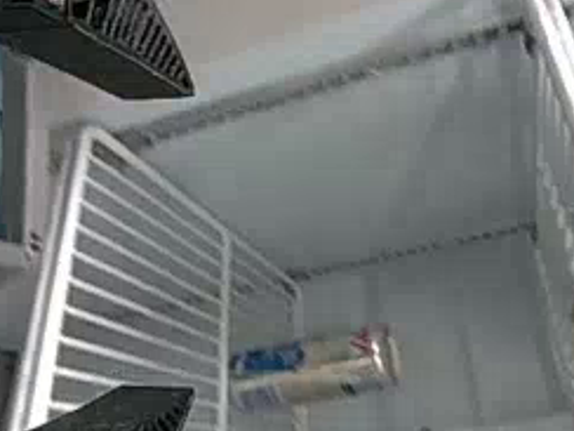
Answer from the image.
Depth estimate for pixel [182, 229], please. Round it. 46 centimetres
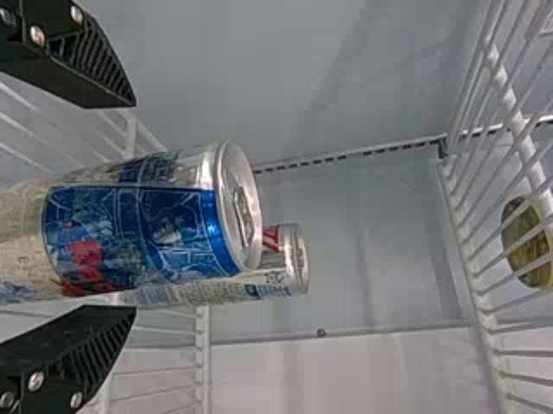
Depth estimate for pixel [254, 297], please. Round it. 26 centimetres
